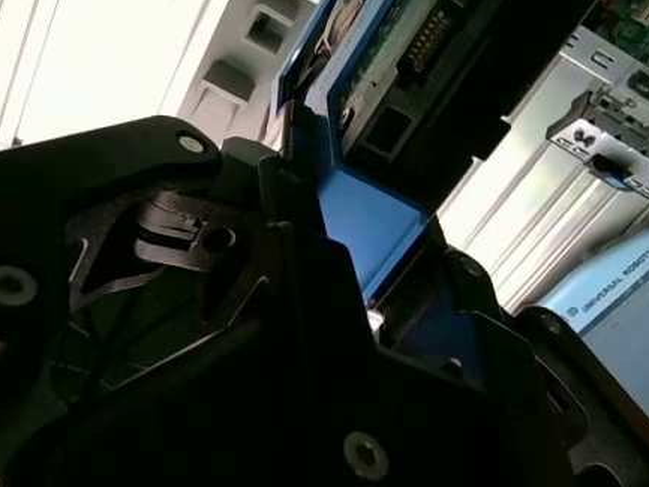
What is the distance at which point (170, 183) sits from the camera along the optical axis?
9.9 centimetres

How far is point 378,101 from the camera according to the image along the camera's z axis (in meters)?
0.130

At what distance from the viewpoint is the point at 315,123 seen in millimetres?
151

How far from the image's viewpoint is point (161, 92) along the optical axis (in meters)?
0.481

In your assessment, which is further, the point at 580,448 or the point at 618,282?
the point at 618,282

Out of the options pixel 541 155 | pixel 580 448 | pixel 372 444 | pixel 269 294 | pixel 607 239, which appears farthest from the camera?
pixel 607 239

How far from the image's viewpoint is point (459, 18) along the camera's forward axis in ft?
0.394

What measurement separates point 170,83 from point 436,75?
39.5cm

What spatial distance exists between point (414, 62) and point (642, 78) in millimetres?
223

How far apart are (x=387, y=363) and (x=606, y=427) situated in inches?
1.90

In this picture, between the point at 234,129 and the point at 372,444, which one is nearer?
the point at 372,444

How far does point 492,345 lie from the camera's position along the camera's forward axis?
101 mm

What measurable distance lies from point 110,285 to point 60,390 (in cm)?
3.1

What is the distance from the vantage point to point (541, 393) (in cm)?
9.5

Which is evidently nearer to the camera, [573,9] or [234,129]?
[573,9]

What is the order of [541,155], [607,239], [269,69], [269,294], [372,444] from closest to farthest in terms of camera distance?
[372,444]
[269,294]
[269,69]
[541,155]
[607,239]

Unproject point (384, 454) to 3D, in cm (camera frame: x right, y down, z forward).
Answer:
(0.7, 2.4, 7.0)

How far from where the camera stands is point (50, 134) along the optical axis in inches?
19.83

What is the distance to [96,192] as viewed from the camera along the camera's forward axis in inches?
3.41

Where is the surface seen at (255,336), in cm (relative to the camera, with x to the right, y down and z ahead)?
(-1.0, 1.3, 8.4)

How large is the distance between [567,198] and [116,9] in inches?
16.23

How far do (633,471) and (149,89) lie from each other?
1.499 ft

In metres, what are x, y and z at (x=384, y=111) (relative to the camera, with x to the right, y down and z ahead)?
(0.013, -0.029, 0.129)
